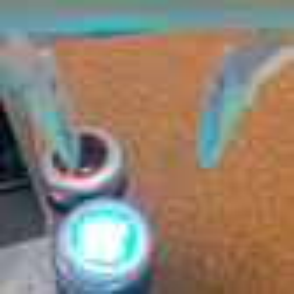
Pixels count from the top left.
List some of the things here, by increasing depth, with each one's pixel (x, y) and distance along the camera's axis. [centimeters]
- silver cylinder with red top: [103, 169]; 27.9 cm
- black keyboard: [12, 166]; 190.7 cm

